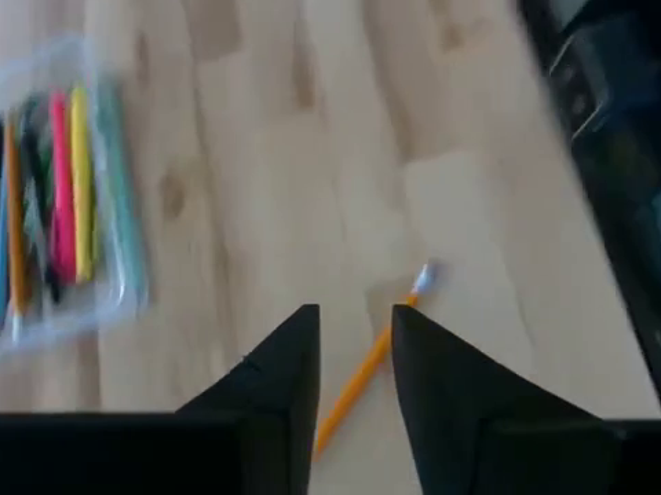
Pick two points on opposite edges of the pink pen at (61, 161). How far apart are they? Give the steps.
Actual size ≈ 14.2 cm
Endpoints: (61, 92), (63, 281)
Apparent size = √((63 − 61)² + (281 − 92)²) = 189 px
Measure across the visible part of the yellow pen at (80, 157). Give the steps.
Actual size ≈ 14.3 cm
Endpoints: (78, 87), (86, 281)
Apparent size = √((86 − 78)² + (281 − 87)²) = 194 px
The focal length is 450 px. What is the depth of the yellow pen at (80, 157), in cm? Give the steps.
Depth = focal length × actual size / apparent size = 450 × 14.3 / 194 = 33.2 cm
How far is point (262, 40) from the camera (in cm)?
32.4
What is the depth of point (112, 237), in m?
0.305
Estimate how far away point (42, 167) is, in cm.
33.0
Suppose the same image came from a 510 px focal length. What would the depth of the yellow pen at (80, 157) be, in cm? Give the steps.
Depth = focal length × actual size / apparent size = 510 × 14.3 / 194 = 37.6 cm
